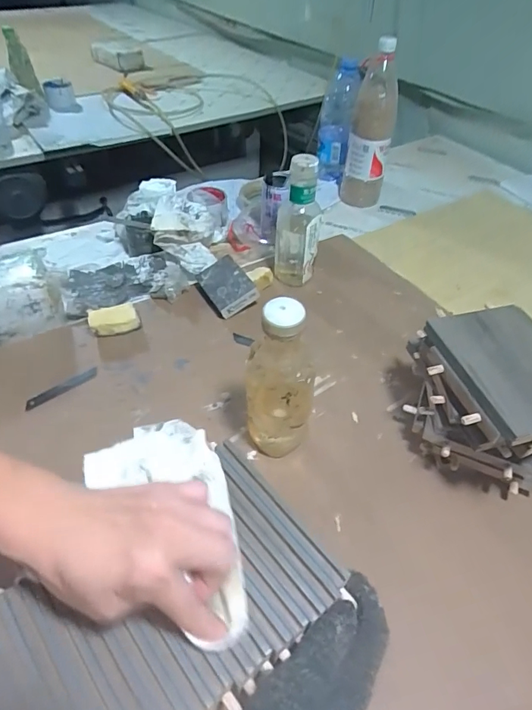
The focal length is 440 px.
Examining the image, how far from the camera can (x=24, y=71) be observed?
1.219m

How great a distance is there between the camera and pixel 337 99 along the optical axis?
3.190ft

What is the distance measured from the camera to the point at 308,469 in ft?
1.704

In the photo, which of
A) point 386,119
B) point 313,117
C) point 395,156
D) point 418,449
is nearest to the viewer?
point 418,449

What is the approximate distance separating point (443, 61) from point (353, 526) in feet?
4.002

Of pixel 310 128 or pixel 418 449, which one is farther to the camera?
pixel 310 128

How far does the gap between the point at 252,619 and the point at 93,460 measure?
18.3cm

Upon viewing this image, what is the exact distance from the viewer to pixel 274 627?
1.008 feet

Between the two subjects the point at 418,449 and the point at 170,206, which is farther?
the point at 170,206

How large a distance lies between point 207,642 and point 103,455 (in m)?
0.172

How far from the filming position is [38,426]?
0.540m

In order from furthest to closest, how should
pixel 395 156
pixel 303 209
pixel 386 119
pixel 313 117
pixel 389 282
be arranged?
pixel 313 117 > pixel 395 156 > pixel 386 119 > pixel 389 282 > pixel 303 209

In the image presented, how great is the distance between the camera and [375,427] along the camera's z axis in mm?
567

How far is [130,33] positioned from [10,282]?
177.6 cm

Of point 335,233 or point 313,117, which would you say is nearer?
point 335,233

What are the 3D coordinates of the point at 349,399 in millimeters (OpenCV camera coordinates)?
(112, 61, 595)

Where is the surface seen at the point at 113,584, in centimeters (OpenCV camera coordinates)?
(-8.7, 13.1, 25.2)

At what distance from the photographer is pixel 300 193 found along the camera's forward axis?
2.126 ft

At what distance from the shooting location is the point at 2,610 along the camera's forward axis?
30.6 centimetres

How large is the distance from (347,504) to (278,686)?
0.225 meters

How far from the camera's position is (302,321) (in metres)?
0.389

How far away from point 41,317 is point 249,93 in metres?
1.113

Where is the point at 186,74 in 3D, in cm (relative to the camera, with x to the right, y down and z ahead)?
(-27.5, -97.3, 152.8)
